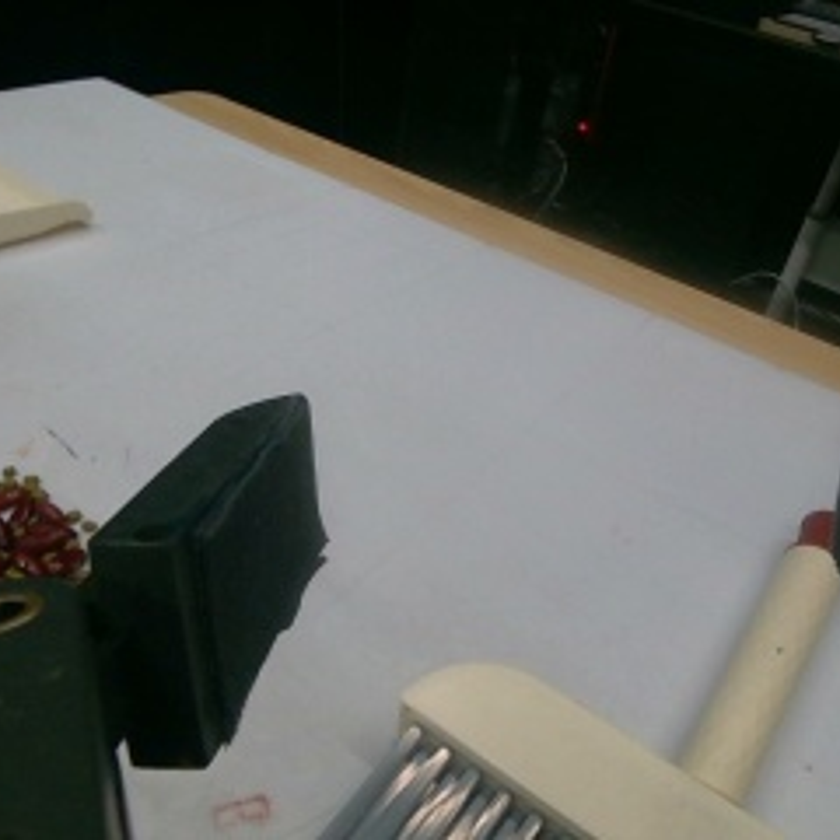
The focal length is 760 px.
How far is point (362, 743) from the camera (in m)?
0.217
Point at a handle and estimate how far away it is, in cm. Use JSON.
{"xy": [771, 649], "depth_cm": 26.1}
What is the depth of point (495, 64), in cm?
171.8
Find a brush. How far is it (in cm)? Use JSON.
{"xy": [505, 764], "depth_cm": 19.4}
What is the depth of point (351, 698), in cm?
22.7
